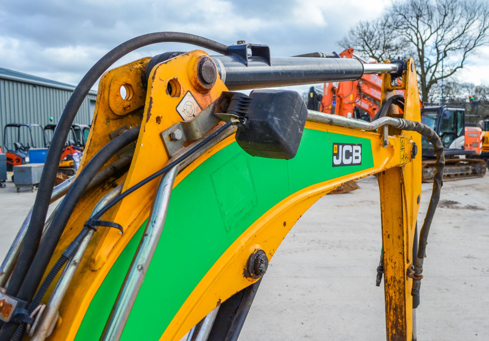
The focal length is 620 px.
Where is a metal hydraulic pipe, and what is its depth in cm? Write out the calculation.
Location: (152, 237)
Opposite edges: (105, 338), (222, 122)
Size in the image = √((222 - 105)² + (338 - 122)²) = 246 px
Real size ≈ 38.9 cm
Distance = focal length · real size / size in the image = 620 · 38.9 / 246 = 98.0 cm
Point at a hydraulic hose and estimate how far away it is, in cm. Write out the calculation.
Location: (65, 131)
Opposite edges: (6, 292), (161, 31)
Size in the image = √((161 - 6)² + (292 - 31)²) = 304 px
Real size ≈ 53.6 cm
Distance = focal length · real size / size in the image = 620 · 53.6 / 304 = 109.3 cm
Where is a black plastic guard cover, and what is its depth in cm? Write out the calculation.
Location: (274, 124)
Opposite edges: (257, 155), (290, 91)
Size in the image = √((290 - 257)² + (155 - 91)²) = 72 px
Real size ≈ 12.4 cm
Distance = focal length · real size / size in the image = 620 · 12.4 / 72 = 106.8 cm
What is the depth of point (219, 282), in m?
1.181
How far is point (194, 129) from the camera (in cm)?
108.1
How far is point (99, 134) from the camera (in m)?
1.139
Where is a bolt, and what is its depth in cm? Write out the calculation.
Location: (207, 71)
Opposite edges: (204, 56), (211, 85)
Size in the image = √((211 - 204)² + (85 - 56)²) = 30 px
Real size ≈ 5.3 cm
Distance = focal length · real size / size in the image = 620 · 5.3 / 30 = 109.5 cm
